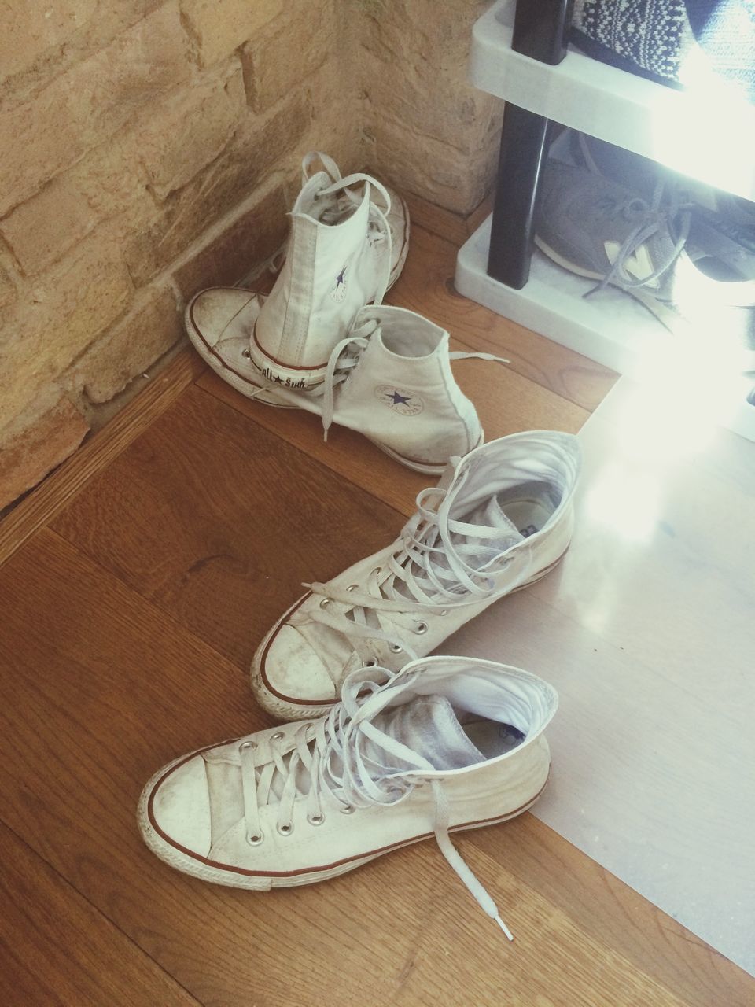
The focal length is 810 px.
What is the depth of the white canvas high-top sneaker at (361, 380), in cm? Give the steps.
Opposite edges: (186, 306), (482, 431)
True size parallel to the image plane ≈ 39.7 cm
Size in pixels = √((482 − 186)² + (431 − 306)²) = 321 px
Depth = focal length × true size / size in pixels = 810 × 39.7 / 321 = 100.2 cm
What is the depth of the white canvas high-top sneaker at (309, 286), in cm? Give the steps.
Opposite edges: (382, 184), (224, 382)
True size parallel to the image plane ≈ 31.5 cm
Size in pixels = √((382 − 224)² + (382 − 184)²) = 253 px
Depth = focal length × true size / size in pixels = 810 × 31.5 / 253 = 100.8 cm
